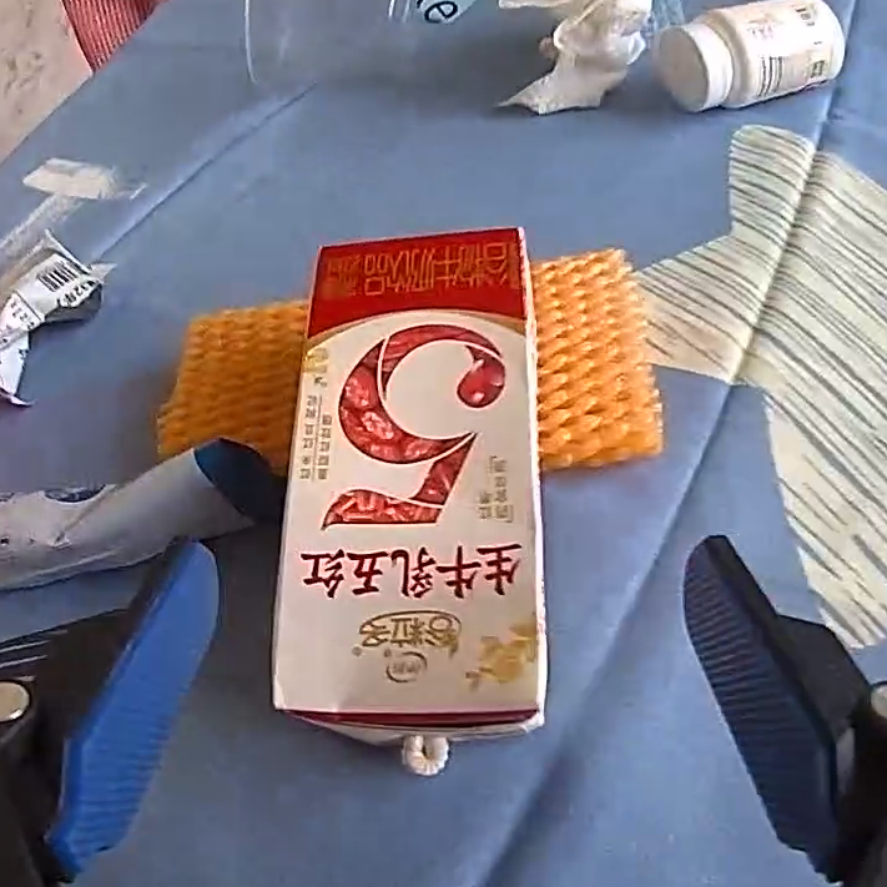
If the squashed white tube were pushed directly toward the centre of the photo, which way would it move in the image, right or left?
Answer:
right
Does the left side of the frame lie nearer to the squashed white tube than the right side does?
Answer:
yes
